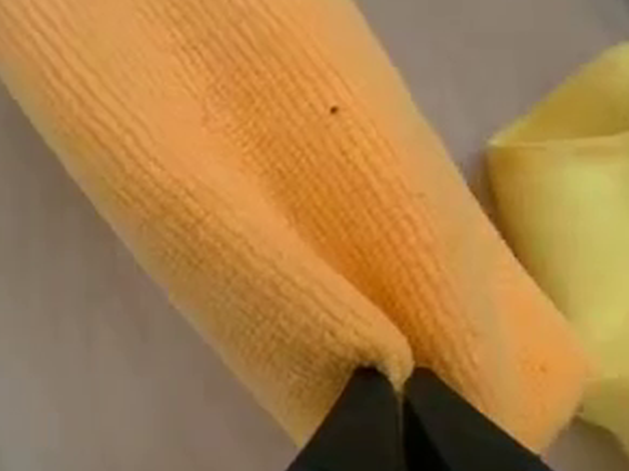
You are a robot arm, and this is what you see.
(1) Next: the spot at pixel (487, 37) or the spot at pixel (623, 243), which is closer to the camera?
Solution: The spot at pixel (623, 243)
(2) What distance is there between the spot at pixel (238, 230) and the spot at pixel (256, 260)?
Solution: Approx. 0.5 centimeters
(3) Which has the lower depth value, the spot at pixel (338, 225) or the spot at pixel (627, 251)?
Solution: The spot at pixel (338, 225)
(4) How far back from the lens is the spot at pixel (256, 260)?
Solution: Approx. 10.6 centimeters
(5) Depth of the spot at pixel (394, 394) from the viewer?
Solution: Approx. 9.0 centimeters
